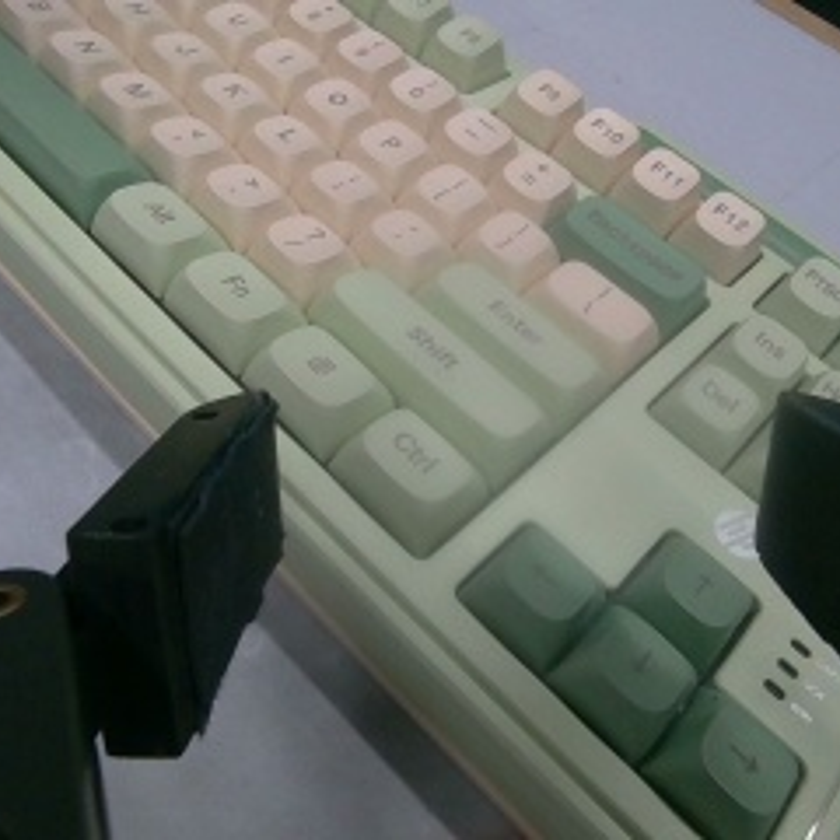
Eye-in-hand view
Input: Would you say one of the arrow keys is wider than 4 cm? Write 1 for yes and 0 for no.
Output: 0
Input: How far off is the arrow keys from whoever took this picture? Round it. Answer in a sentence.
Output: The camera is 12 cm from the arrow keys.
